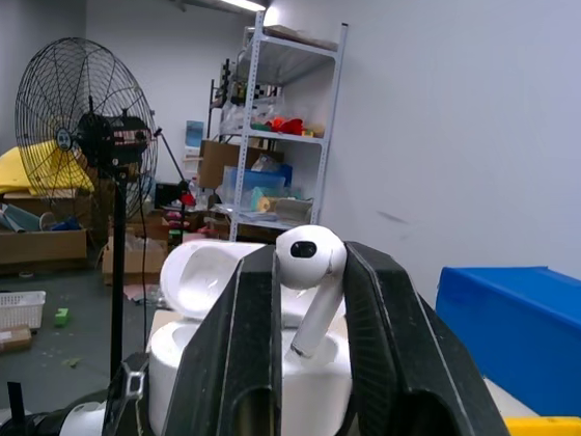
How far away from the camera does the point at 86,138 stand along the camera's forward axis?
1.019 metres

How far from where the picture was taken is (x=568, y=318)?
1.668ft

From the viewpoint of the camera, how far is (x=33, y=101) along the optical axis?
105.2 centimetres

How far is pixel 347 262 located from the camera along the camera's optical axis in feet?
0.311

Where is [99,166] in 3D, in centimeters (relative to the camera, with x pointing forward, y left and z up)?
(104.9, 49.8, 13.4)

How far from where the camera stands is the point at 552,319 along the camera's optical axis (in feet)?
1.727

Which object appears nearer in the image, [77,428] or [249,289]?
[249,289]

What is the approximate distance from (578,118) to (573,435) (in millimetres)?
683

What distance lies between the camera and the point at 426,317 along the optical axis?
0.067 m

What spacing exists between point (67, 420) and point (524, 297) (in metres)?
0.569

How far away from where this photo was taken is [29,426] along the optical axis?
224 mm

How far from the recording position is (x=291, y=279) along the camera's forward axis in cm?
9.5

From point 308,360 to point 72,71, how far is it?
121.1 cm

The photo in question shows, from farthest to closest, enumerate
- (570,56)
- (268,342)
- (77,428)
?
1. (570,56)
2. (77,428)
3. (268,342)

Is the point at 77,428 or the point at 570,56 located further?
the point at 570,56

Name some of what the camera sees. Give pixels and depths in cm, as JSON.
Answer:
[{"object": "earbud", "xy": [309, 266], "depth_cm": 9.2}]

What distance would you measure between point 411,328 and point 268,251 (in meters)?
0.036

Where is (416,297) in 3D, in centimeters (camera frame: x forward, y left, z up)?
(7.0, -2.2, -1.4)
